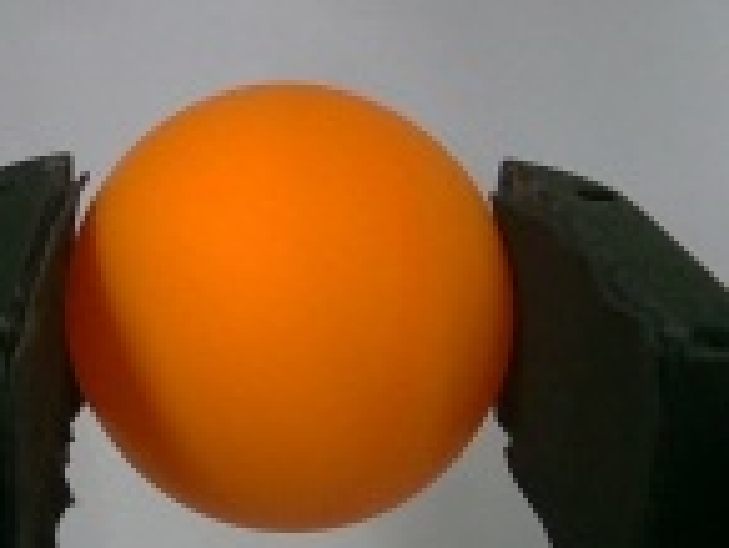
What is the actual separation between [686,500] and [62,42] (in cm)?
22.5

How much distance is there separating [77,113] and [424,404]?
0.195m

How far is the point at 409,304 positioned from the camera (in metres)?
0.087

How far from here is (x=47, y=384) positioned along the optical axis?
0.082m

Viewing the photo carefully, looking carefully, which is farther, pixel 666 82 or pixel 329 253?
pixel 666 82

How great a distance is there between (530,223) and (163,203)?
30 millimetres

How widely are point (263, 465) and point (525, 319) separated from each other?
0.026m

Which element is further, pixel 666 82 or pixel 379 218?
pixel 666 82

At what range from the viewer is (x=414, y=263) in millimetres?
88

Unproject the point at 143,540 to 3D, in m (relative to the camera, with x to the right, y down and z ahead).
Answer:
(-0.047, 0.056, 0.232)

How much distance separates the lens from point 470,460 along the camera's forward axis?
0.245 m

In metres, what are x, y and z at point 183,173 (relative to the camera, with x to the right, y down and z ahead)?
(-0.015, -0.008, 0.088)

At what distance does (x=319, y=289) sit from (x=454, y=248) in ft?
0.043

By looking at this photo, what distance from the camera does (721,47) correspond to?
286 mm

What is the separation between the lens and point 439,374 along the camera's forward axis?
3.51 inches

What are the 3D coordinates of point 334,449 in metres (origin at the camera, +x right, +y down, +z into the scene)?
(-0.003, 0.013, 0.087)

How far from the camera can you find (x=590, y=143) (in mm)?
274

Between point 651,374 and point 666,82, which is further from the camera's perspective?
point 666,82

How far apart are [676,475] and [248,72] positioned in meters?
0.209

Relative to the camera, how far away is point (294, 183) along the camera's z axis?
3.40 inches

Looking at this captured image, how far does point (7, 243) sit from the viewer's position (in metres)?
0.082
